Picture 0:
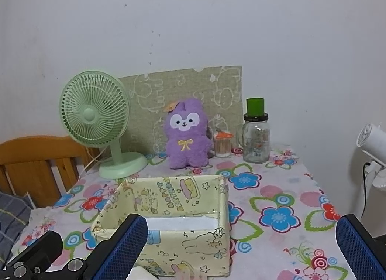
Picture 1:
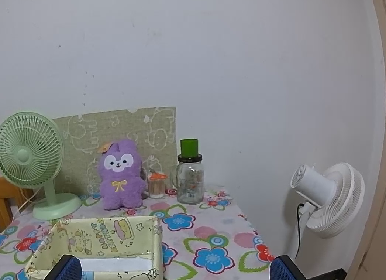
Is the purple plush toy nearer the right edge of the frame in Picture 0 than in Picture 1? yes
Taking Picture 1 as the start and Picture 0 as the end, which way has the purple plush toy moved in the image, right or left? right
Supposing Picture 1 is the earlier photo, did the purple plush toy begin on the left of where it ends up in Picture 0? yes
